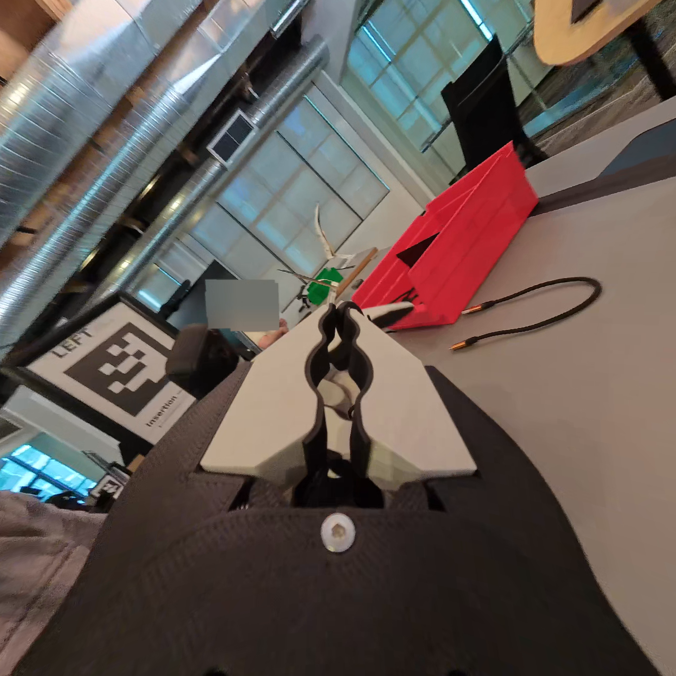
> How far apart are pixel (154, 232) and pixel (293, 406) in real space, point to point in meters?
4.985
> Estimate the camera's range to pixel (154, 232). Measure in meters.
4.044
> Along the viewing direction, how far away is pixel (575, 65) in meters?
3.786
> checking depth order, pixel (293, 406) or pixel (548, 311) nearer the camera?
pixel (293, 406)
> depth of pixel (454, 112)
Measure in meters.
0.924
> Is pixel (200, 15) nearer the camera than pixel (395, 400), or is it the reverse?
pixel (395, 400)
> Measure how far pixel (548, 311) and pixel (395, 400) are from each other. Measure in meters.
0.280
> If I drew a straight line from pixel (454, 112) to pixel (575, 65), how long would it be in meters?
4.944
